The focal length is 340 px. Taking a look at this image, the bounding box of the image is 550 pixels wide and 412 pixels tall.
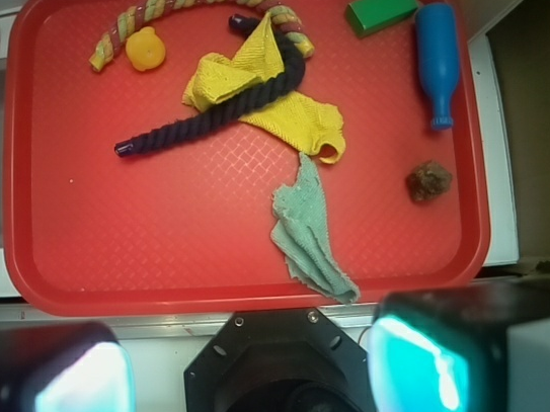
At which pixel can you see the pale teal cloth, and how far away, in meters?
[309,235], 0.254 meters

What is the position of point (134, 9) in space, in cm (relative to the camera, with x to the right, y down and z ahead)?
(-12.1, -17.1, 28.0)

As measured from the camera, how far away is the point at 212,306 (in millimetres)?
257

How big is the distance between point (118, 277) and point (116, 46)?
0.20 metres

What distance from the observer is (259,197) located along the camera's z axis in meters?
0.28

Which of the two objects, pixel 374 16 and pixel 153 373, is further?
pixel 374 16

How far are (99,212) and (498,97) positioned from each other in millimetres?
382

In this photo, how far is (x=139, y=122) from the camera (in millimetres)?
280

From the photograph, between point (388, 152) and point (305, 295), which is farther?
point (388, 152)

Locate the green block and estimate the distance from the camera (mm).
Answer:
(381, 7), 303 mm

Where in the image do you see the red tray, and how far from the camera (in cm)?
[200, 270], 27.2 cm

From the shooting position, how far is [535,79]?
0.28 meters

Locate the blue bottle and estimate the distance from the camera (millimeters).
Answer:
[437, 62], 287 millimeters

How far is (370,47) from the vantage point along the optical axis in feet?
1.02

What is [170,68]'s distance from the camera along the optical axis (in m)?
0.29

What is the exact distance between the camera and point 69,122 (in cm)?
27.4

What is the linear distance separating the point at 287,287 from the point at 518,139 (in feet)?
0.82

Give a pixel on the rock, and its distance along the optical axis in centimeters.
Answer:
[430, 179], 27.1 centimeters

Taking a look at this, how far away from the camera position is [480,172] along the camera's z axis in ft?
0.95

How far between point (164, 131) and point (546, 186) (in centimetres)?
32.2

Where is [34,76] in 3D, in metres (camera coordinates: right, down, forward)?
(-0.212, -0.117, 0.276)
